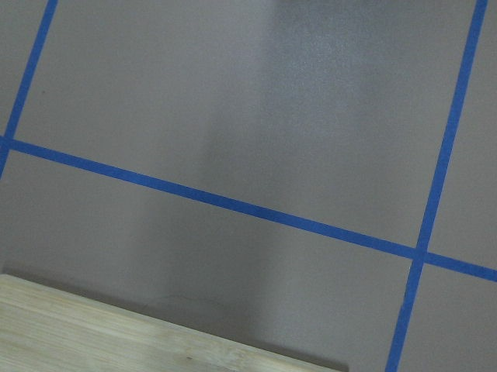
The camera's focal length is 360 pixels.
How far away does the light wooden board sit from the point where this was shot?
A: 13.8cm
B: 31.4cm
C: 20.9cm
B
